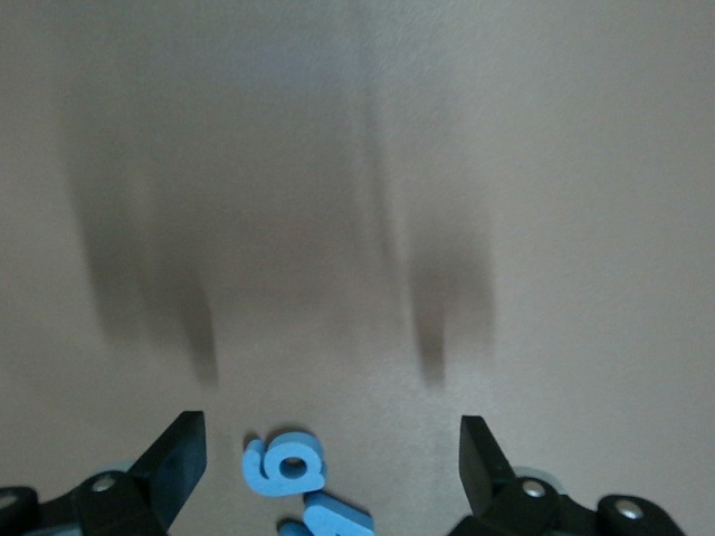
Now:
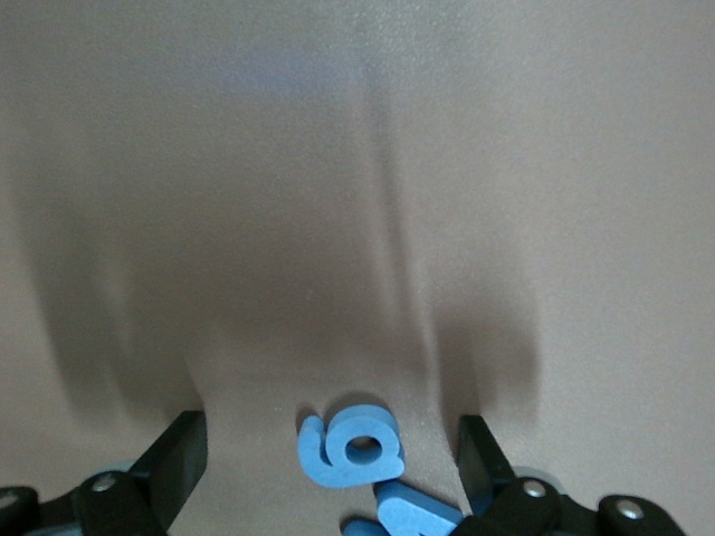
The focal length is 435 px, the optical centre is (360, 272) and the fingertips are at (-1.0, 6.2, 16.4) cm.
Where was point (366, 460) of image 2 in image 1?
[295, 475]
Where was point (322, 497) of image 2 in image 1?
[262, 503]
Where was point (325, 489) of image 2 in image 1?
[264, 497]
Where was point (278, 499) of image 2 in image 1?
[228, 503]
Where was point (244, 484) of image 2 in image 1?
[201, 491]
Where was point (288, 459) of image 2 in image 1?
[236, 472]
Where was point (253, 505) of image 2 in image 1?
[207, 507]
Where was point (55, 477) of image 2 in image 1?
[55, 476]
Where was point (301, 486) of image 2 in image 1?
[245, 494]
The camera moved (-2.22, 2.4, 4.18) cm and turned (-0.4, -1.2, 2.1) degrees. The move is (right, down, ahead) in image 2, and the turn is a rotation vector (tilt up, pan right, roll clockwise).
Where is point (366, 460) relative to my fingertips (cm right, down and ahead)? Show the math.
In image 1: (295, 475)
Lens distortion: small
With the camera's turn undone = (295, 475) rotated by (0.4, 1.2, -2.1) degrees = (312, 473)
Shift in x = 312 - 366 = -54 px
Pixels from centre = 312 - 360 = -48 px
Depth = (focal length · move right - pixels from centre · move ahead) / shift = (435 · (-2.22) - (-48) · 4.18) / (-54) = (-965.7 - (-200.64)) / (-54) = -765.06 / (-54) = 14.2 cm
Right of the camera = (x - centre x) · depth / focal length = (366 - 360) · 14.2 / 435 = 0.2 cm
Down from the camera = (y - centre y) · depth / focal length = (460 - 272) · 14.2 / 435 = 6.1 cm
From the fingertips = (right, down, depth) - fingertips = (0.2, 6.1, 14.2) - (-1.0, 6.2, 16.4) = (1.2, -0.1, -2.2) cm
If I closed now, would that point be between the fingertips? yes
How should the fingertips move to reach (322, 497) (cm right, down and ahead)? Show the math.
In image 1: (262, 503)
Lens distortion: small
With the camera's turn undone = (262, 503) rotated by (0.4, 1.2, -2.1) degrees = (280, 501)
Shift in x = 280 - 322 = -42 px
Pixels from centre = 280 - 360 = -80 px
Depth = (focal length · move right - pixels from centre · move ahead) / shift = (435 · (-2.22) - (-80) · 4.18) / (-42) = (-965.7 - (-334.4)) / (-42) = -631.3 / (-42) = 15.0 cm
Right of the camera = (x - centre x) · depth / focal length = (322 - 360) · 15.0 / 435 = -1.3 cm
Down from the camera = (y - centre y) · depth / focal length = (497 - 272) · 15.0 / 435 = 7.8 cm
From the fingertips = (right, down, depth) - fingertips = (-1.3, 7.8, 15.0) - (-1.0, 6.2, 16.4) = (-0.3, 1.6, -1.4) cm
If I closed now, would that point be between the fingertips? maybe
